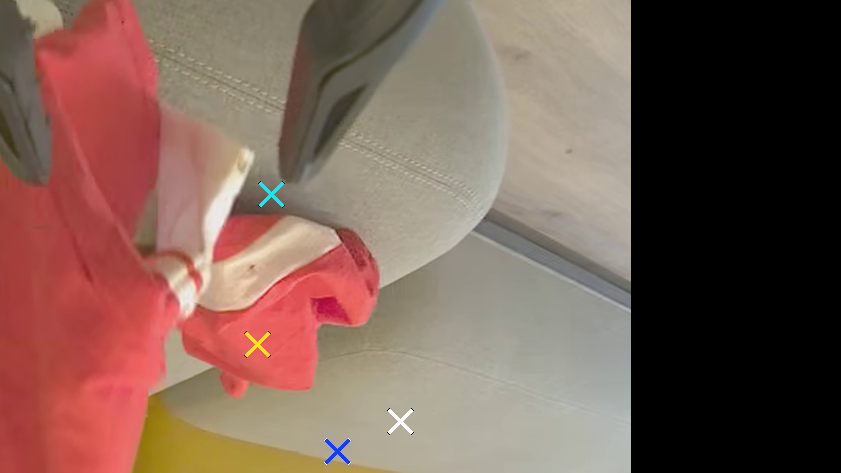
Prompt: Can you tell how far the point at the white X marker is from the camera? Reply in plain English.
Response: The depth of the point at the white X marker is 97.8 centimeters.

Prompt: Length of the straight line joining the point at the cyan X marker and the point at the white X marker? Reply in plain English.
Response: The real-world distance between the point at the cyan X marker and the point at the white X marker is approximately 66.4 centimeters.

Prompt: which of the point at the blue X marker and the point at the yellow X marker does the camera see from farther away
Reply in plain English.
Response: Depth comparison of the point at the blue X marker and the point at the yellow X marker: the farther is the point at the blue X marker.

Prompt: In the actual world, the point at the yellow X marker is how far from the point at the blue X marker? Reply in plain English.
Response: The estimated distance from the point at the blue X marker to the point at the yellow X marker is 81.7 centimeters.

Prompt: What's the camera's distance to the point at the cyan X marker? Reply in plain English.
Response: The distance from the camera to the point at the cyan X marker is 42.1 centimeters.

